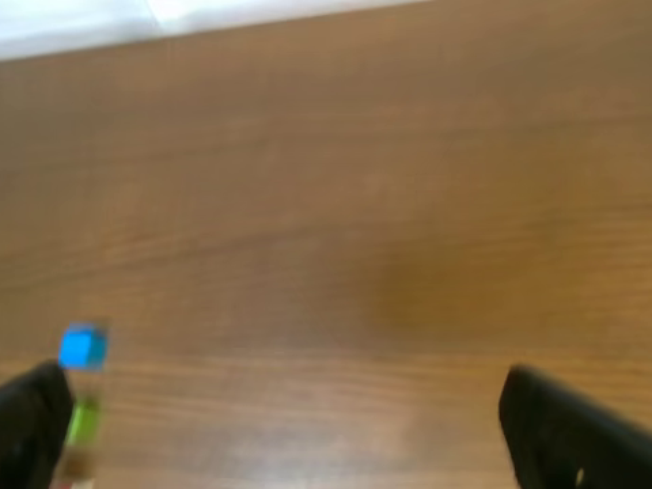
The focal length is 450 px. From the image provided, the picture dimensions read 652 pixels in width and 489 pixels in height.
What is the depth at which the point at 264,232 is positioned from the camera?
404mm

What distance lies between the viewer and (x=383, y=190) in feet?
1.341

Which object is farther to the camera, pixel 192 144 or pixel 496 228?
pixel 192 144

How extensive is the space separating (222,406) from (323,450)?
0.087 meters

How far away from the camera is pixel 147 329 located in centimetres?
38.0

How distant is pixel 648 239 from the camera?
1.224 ft

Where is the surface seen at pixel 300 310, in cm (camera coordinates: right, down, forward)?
(-2.2, 5.6, 37.5)

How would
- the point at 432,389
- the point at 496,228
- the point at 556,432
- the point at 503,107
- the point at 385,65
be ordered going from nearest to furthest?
the point at 556,432
the point at 432,389
the point at 496,228
the point at 503,107
the point at 385,65

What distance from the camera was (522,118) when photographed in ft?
1.387

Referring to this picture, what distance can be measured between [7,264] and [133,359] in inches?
7.03

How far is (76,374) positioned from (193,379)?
111mm

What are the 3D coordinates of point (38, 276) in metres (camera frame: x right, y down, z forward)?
(-0.281, 0.031, 0.409)

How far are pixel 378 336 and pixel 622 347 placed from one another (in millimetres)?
177

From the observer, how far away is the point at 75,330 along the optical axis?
1.173 ft

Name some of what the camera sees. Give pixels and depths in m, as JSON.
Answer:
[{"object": "blue cube", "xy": [82, 345], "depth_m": 0.353}]

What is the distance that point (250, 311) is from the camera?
0.378 meters

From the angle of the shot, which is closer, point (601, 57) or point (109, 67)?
point (601, 57)

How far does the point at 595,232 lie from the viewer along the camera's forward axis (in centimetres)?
37.9
